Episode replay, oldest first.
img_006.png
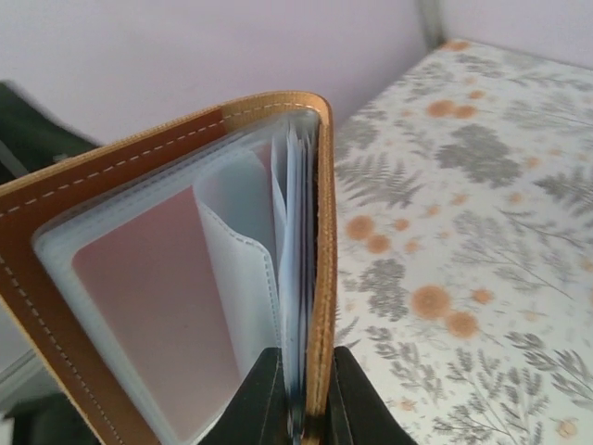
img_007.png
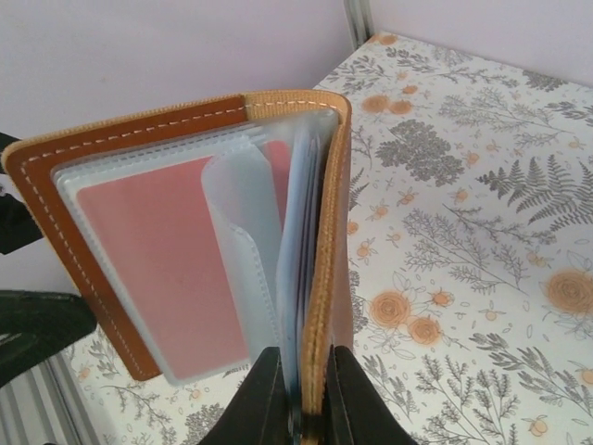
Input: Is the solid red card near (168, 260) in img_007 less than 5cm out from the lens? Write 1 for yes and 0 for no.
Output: 0
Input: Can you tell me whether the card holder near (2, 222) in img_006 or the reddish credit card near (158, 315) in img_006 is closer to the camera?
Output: card holder
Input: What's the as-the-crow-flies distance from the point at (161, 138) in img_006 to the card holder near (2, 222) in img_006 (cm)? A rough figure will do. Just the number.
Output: 3
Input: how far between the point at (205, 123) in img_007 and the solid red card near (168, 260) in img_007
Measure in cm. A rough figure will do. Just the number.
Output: 4
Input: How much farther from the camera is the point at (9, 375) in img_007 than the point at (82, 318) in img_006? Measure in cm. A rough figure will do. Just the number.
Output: 4
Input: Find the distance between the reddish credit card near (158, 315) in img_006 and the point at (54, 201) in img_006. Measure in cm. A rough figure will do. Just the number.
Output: 4
